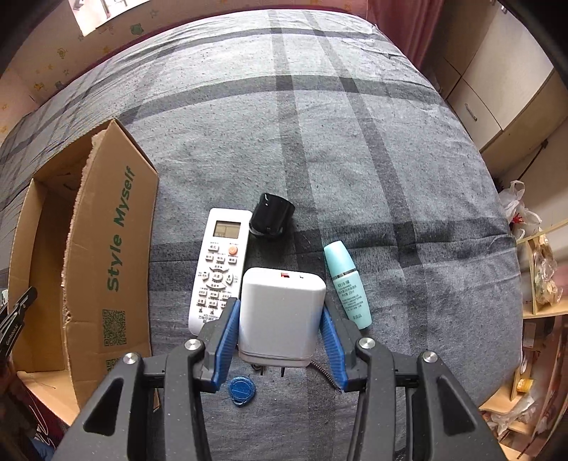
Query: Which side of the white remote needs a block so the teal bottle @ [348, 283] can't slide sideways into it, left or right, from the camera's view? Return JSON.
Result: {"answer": "right"}
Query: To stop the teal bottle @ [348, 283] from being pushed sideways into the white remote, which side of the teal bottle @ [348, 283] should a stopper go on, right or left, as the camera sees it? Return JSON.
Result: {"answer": "left"}
